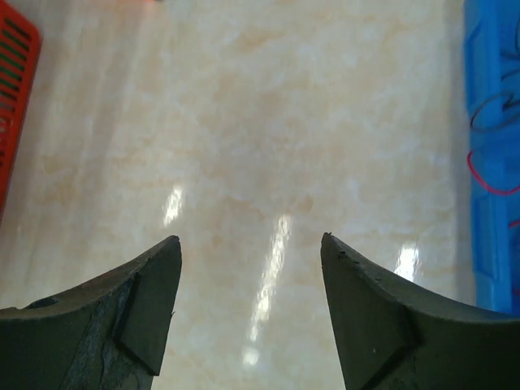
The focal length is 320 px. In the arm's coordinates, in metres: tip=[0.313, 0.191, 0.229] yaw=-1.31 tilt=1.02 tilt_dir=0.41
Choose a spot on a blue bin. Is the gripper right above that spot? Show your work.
Blue bin: pixel (491, 42)
Spot straight below the gripper: (296, 240)
Gap right in the image: about 0.178 m
Gap up in the image: about 0.171 m
Image right, in the arm's axes = (cos(yaw), sin(yaw)) = (cos(-1.31), sin(-1.31)) = (0.258, -0.966)
Image up, in the arm's axes = (-sin(yaw), cos(yaw)) = (0.966, 0.258)
Move = gap right * image right + gap up * image up = 0.178 * (0.258, -0.966) + 0.171 * (0.966, 0.258) = (0.211, -0.128) m
New position = tip + move = (0.313, 0.191) + (0.211, -0.128) = (0.524, 0.063) m
Distance to move = sqrt(0.211^2 + (-0.128)^2) = 0.247 m
Lined up (within 0.02 m)? 0.247 >= 0.02, so no
